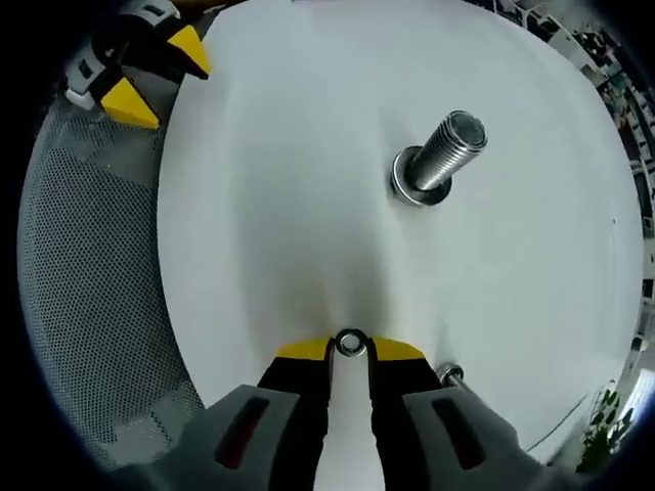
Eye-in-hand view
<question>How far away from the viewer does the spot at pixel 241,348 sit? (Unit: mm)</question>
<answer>around 125 mm</answer>
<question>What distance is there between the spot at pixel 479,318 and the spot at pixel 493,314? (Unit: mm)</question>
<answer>around 14 mm</answer>
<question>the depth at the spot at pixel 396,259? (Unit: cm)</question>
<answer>around 12.7 cm</answer>
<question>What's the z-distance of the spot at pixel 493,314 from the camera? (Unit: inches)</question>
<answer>around 4.8 in</answer>
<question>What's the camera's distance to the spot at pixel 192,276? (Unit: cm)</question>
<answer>around 12.8 cm</answer>
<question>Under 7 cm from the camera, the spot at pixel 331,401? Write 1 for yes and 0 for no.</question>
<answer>0</answer>
